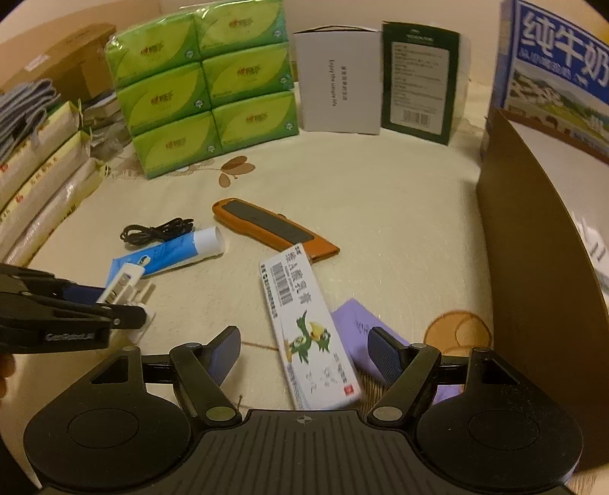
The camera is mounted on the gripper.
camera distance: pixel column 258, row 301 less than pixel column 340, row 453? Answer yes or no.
No.
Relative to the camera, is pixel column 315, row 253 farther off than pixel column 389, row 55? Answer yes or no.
No.
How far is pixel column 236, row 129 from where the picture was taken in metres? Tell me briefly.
Looks like 0.401 m.
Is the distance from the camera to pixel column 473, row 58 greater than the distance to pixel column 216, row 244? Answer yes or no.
Yes.
